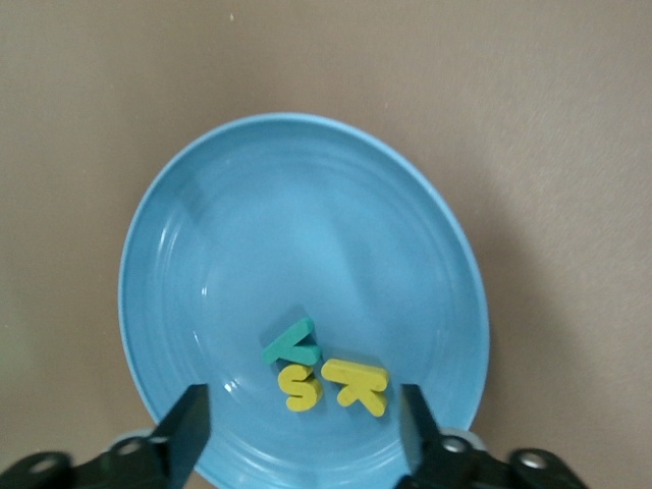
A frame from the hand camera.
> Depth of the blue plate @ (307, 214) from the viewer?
about 205 mm
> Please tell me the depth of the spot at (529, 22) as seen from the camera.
about 166 mm
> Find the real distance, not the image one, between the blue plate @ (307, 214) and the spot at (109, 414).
about 208 mm
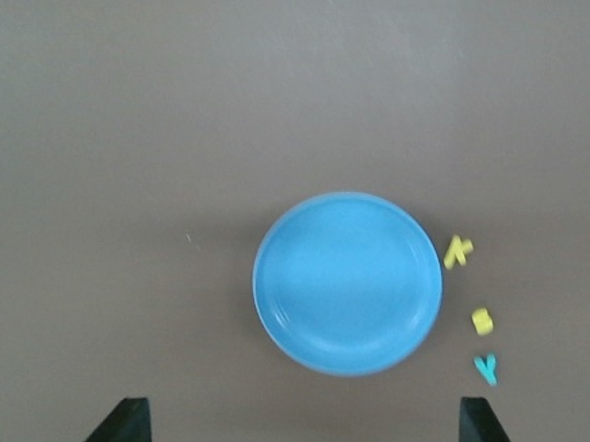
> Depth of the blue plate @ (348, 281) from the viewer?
about 572 mm
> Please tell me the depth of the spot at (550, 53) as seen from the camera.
about 510 mm
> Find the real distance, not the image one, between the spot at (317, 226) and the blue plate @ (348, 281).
about 70 mm
